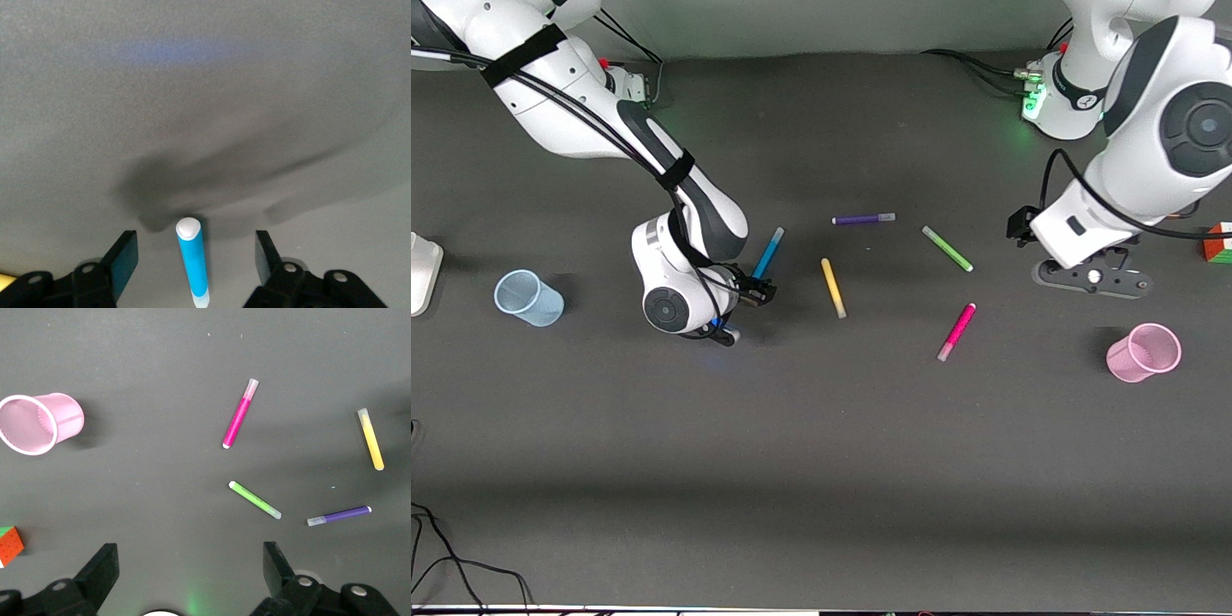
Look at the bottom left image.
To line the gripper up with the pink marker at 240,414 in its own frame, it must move 0.128 metres up.
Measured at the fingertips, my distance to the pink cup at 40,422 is 0.440 metres.
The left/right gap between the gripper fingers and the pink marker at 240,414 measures 0.069 metres to the right.
